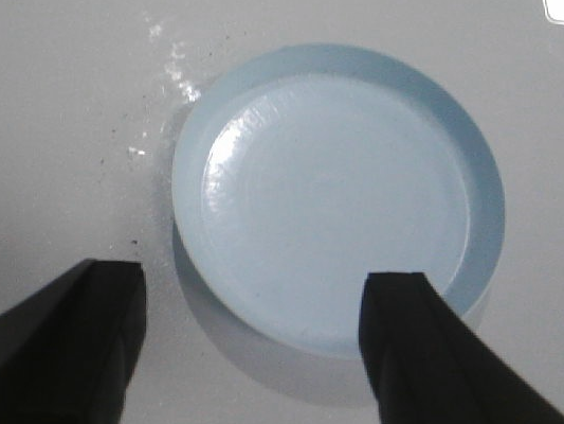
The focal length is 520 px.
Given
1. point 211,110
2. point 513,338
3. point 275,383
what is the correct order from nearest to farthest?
point 275,383 < point 513,338 < point 211,110

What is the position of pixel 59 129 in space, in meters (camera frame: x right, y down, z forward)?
(-0.130, -0.048, 0.299)

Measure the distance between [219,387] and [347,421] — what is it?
2.51 inches

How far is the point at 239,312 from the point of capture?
26.1 cm

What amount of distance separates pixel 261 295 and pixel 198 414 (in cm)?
6.5

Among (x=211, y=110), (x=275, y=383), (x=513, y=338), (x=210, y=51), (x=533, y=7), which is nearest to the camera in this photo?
(x=275, y=383)

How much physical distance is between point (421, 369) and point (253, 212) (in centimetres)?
21.3

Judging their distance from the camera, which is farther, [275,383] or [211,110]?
[211,110]

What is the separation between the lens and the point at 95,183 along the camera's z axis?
0.948 feet

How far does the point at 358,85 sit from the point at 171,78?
0.120m

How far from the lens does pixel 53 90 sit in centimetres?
30.9

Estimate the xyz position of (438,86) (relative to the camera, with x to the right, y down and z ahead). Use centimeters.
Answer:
(9.5, -7.7, 31.8)

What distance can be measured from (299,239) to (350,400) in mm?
85

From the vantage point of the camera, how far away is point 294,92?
0.329 meters

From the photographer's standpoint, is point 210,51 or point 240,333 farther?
point 210,51

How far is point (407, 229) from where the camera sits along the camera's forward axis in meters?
0.301

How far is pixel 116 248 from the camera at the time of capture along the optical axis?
10.89 inches

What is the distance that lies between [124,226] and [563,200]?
0.259m

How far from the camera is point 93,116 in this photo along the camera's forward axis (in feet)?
1.003

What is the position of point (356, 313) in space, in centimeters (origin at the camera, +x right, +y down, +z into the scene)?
(3.9, 5.3, 27.7)

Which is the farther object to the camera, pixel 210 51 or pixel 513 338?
pixel 210 51

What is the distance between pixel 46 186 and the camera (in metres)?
0.285

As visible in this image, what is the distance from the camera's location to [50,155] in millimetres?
293
